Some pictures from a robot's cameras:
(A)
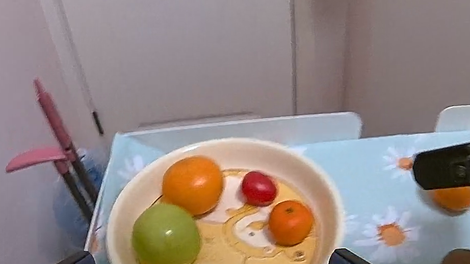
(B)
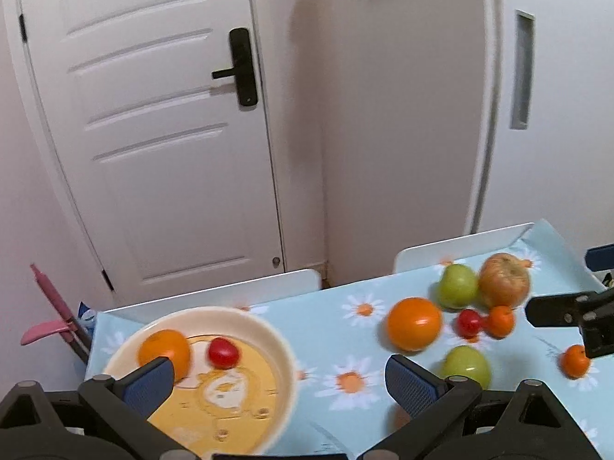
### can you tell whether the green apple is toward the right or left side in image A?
left

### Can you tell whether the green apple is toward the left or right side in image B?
right

